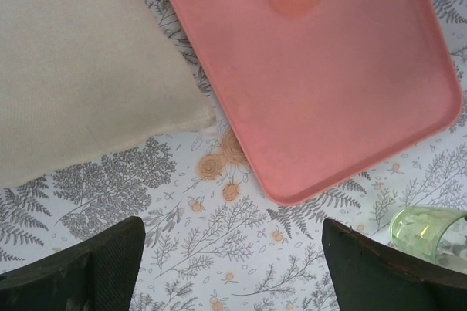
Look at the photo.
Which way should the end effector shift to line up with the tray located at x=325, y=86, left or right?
right
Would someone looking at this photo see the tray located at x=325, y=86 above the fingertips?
yes
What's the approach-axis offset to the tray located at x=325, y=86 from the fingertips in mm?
240
